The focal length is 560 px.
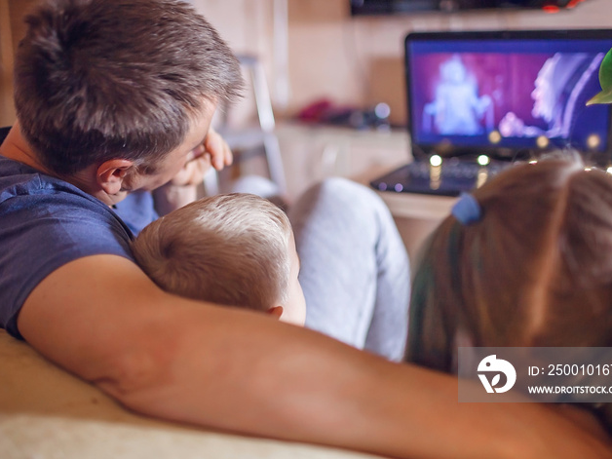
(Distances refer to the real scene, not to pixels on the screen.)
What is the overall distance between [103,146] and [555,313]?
487mm

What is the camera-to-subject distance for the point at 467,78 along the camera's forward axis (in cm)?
149

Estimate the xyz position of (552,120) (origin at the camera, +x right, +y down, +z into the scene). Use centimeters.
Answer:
(60, -27, 137)

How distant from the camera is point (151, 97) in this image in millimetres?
609

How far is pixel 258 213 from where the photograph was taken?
2.17ft

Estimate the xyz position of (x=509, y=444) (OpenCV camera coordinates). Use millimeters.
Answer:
(156, 165, 431)

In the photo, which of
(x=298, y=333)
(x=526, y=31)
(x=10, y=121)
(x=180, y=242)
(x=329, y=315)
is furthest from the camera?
(x=10, y=121)

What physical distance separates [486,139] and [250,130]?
4.68ft

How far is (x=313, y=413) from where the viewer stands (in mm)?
439

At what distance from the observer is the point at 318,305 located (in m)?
0.93

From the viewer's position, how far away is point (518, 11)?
2.29m

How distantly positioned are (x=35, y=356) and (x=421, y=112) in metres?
1.26

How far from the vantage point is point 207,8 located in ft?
8.76

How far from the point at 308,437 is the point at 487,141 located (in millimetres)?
1220

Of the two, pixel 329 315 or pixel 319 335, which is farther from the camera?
pixel 329 315

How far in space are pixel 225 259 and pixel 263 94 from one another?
2.40 m

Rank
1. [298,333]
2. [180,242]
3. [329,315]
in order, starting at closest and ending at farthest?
[298,333] → [180,242] → [329,315]

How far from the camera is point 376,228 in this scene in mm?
1095

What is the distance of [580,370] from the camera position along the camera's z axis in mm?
473

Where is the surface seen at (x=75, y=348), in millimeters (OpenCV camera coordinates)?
(-200, 103, 486)

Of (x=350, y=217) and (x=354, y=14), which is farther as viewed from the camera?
(x=354, y=14)

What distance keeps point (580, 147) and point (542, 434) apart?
1.06m

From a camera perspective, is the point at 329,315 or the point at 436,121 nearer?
the point at 329,315
